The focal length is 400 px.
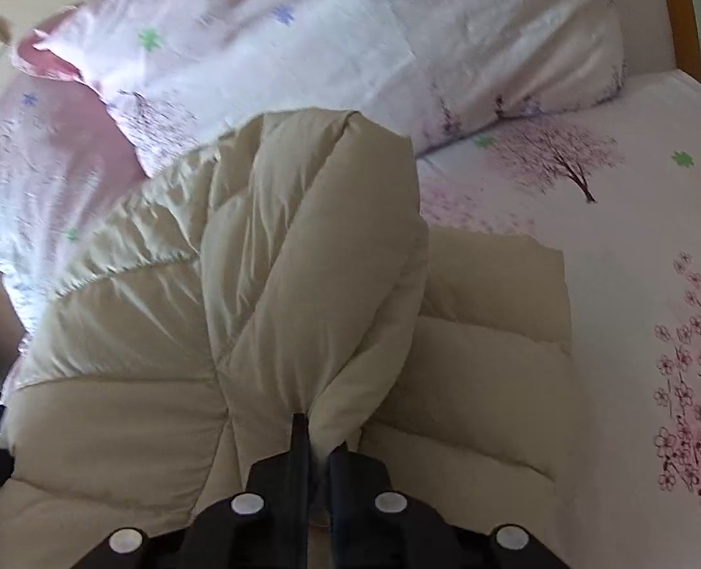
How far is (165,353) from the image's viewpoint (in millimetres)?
147

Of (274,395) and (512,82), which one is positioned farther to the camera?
(512,82)

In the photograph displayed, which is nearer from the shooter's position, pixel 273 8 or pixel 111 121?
pixel 273 8

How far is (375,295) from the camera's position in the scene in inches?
4.51

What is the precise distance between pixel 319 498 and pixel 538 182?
10.93 inches

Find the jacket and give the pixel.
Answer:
(292, 247)

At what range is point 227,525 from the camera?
64 millimetres

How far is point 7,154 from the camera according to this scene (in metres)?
0.359

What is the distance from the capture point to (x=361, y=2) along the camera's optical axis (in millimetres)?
237

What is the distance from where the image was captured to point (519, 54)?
0.266m

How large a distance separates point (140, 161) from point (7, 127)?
0.730ft

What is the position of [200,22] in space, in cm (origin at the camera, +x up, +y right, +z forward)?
(21.4, -11.2, 24.7)

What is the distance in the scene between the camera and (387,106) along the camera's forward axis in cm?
30.2

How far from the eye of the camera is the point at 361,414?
10.6cm

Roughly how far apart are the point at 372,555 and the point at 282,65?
323 millimetres

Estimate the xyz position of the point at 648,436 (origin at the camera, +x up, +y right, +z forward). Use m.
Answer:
(-0.064, 0.142, 0.135)

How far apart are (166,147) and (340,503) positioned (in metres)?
0.392

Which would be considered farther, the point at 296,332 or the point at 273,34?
the point at 273,34
